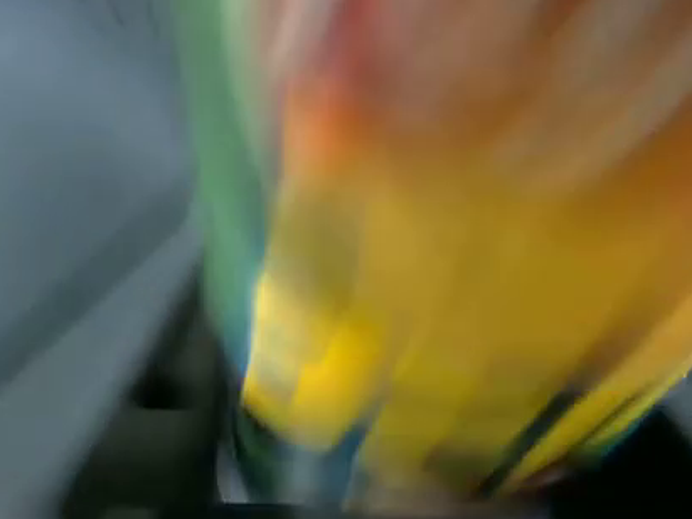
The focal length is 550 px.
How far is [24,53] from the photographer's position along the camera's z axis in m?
0.238

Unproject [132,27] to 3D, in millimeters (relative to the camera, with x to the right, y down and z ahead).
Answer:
(-95, -103, 240)

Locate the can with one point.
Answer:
(500,246)

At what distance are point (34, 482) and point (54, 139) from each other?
13.1 cm

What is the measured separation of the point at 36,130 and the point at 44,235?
52 millimetres

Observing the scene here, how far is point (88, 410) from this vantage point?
6.55 inches

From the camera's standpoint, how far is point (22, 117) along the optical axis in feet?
0.718

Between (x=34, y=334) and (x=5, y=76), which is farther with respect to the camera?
(x=5, y=76)

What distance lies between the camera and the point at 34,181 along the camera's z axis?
0.667 ft

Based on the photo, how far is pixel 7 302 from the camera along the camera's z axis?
0.176m

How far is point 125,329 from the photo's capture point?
0.584 ft

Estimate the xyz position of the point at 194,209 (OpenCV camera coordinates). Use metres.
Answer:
(-0.059, -0.019, 0.209)

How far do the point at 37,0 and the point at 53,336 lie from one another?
0.588 ft

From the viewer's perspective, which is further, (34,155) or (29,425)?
(34,155)

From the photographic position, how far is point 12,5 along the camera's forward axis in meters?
0.253

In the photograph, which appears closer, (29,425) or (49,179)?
(29,425)

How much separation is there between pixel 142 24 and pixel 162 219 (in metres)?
0.096

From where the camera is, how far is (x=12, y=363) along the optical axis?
16.6 cm
